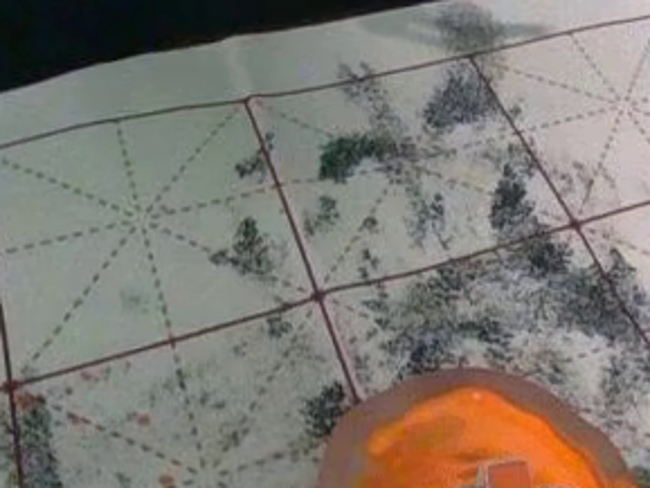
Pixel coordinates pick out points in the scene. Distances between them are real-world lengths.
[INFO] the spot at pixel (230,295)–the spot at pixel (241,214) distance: 3.4 cm
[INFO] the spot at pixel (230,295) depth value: 30.7 cm
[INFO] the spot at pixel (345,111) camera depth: 35.9 cm
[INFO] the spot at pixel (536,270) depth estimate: 30.7 cm
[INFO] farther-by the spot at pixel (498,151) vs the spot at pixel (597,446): 9.3 cm
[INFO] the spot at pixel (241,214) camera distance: 32.6 cm
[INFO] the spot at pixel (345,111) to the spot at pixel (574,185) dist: 9.7 cm
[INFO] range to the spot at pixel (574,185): 32.9 cm
